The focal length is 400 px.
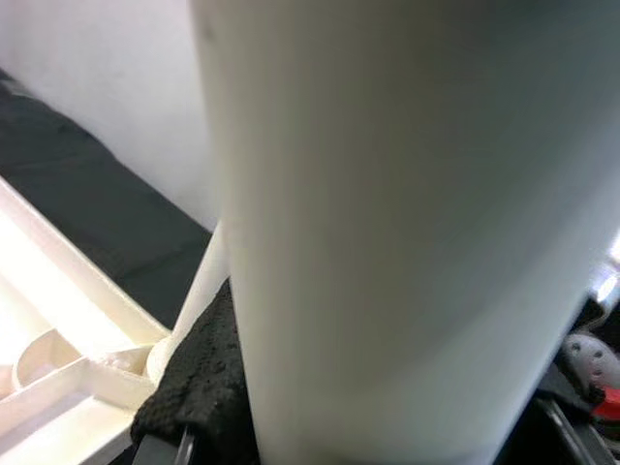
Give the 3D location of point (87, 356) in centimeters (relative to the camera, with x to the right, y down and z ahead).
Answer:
(-15.7, 8.7, 27.6)

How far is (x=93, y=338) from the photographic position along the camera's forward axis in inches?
11.55

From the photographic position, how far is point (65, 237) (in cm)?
38.9

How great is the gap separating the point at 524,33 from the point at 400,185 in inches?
0.74

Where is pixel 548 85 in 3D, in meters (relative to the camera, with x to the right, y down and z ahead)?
(0.025, -0.015, 0.041)

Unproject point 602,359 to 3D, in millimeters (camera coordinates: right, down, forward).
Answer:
(177, 78, 241)

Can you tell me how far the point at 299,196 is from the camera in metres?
0.048

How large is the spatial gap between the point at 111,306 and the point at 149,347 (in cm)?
5.2

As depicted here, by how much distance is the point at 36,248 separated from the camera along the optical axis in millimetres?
340

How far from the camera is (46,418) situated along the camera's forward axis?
23.6 cm

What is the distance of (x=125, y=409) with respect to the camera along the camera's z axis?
25.5cm

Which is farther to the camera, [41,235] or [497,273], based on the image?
[41,235]

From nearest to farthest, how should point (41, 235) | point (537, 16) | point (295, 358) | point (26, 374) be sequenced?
1. point (537, 16)
2. point (295, 358)
3. point (26, 374)
4. point (41, 235)

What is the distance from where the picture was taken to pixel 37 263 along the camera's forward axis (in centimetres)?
33.0

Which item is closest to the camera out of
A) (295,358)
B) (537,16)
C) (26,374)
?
(537,16)

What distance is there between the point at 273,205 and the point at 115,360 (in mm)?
289

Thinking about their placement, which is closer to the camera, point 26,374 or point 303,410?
point 303,410

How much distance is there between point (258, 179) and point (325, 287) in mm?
16

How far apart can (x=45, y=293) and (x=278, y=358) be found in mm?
325

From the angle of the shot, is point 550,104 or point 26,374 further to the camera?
point 26,374

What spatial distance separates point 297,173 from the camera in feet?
0.155

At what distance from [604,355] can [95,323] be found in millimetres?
353

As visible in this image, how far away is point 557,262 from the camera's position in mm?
53
